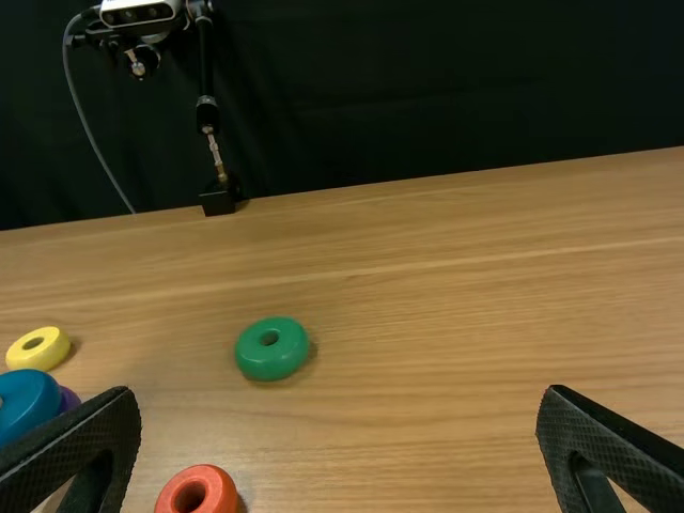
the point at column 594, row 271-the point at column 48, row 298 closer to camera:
the point at column 594, row 271
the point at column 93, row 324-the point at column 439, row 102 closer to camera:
the point at column 93, row 324
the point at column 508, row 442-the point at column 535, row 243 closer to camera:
the point at column 508, row 442
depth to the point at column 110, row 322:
41cm
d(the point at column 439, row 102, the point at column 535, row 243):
33cm
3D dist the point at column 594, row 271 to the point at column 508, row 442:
20cm
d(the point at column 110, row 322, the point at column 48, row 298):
12cm
